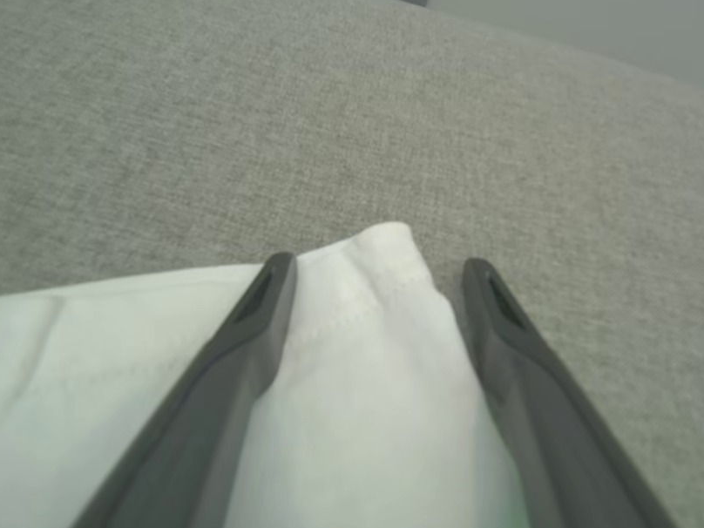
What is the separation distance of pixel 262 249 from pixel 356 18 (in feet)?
0.352

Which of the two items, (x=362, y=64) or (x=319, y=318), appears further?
(x=362, y=64)

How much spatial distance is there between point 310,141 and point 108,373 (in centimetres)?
7.2

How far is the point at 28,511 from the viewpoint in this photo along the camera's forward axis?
7.1 cm

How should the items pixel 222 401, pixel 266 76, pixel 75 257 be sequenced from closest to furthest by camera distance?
pixel 222 401
pixel 75 257
pixel 266 76

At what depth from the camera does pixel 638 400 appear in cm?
9.2

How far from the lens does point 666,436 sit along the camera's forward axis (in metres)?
0.089

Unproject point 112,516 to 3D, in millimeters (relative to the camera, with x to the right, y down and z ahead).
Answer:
(-30, 31, 55)

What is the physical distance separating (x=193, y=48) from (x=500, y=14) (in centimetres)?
39.8

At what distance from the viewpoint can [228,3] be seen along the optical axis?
149 mm

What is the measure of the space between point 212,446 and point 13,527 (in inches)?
1.40

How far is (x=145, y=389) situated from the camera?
8.2 centimetres

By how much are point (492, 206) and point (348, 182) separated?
4.0cm

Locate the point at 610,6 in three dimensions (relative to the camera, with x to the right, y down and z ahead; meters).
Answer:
(0.251, -0.251, 0.381)

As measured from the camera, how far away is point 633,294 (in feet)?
0.348

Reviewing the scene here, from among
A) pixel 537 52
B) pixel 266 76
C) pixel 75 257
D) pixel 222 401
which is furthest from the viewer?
pixel 537 52

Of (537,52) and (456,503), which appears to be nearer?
(456,503)

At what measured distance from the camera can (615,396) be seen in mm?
92

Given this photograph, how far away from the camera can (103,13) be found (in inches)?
5.36

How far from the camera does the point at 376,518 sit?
76 mm

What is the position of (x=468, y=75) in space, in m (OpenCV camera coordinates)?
(0.041, -0.067, 0.145)

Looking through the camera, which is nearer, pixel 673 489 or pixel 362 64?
pixel 673 489

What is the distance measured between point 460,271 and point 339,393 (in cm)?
4.1
